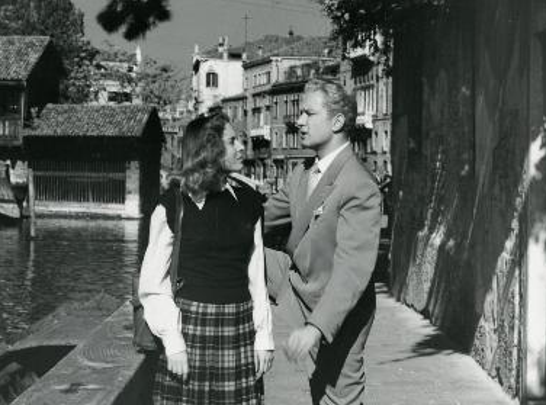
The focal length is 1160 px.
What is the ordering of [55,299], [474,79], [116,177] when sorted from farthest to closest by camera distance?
1. [116,177]
2. [55,299]
3. [474,79]

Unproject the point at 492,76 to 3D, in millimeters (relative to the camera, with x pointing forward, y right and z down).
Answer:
(9126, 1727, -991)

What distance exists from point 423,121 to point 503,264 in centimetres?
519

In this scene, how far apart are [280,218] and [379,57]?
37.7ft

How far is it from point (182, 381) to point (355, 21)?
8.96 metres

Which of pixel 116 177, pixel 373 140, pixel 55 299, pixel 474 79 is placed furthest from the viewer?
pixel 373 140

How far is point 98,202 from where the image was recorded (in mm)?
53810

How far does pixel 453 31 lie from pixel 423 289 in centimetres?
309

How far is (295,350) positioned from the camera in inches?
163

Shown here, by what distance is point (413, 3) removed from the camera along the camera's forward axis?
11183mm

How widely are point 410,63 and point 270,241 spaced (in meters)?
9.48

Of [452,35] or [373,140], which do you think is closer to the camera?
[452,35]

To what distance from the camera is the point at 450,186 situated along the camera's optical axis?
11311mm

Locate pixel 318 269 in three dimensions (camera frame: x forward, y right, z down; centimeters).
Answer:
(448, 18, 26)

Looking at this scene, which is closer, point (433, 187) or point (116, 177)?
point (433, 187)

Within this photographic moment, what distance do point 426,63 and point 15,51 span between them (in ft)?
142

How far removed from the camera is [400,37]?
14.4 m

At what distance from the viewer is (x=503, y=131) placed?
8619 mm

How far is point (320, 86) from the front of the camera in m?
4.51

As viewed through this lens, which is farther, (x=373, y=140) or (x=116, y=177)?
(x=373, y=140)

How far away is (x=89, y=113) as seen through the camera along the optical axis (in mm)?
54731

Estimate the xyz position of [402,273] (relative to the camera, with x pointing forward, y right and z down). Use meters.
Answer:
(14.64, 1.64, 0.90)

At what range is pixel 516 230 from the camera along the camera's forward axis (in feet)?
25.9
